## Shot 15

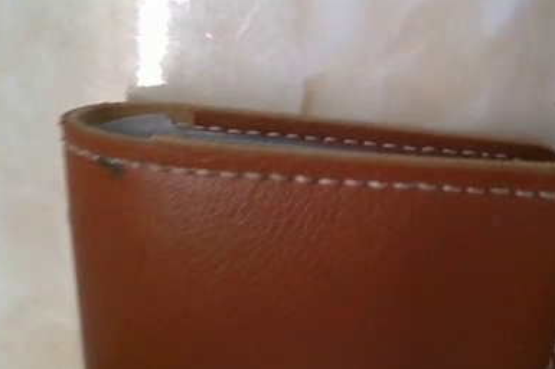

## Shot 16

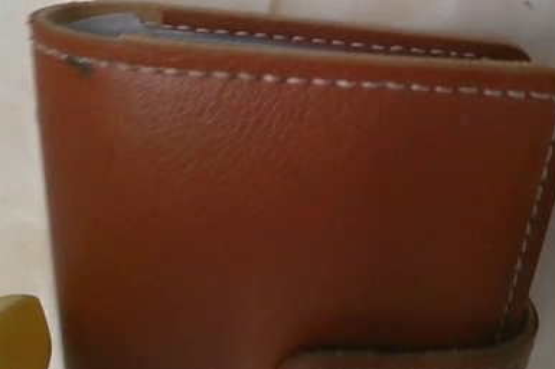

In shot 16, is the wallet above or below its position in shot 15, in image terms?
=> Above.
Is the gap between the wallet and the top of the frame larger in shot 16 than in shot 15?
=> No.
